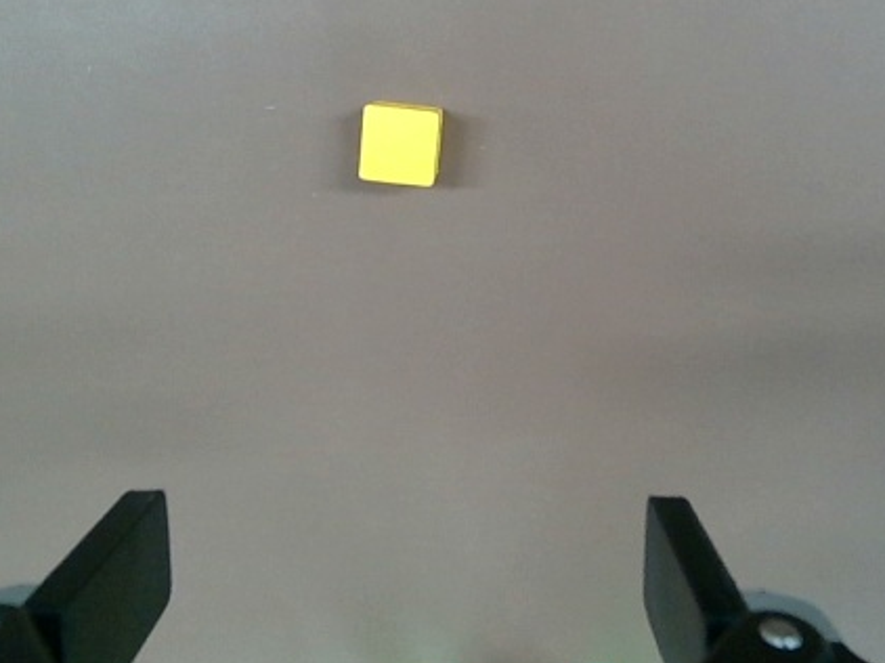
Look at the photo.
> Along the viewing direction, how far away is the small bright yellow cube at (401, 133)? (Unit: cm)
roughly 52.2 centimeters
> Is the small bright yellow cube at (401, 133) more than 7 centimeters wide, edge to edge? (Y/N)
N
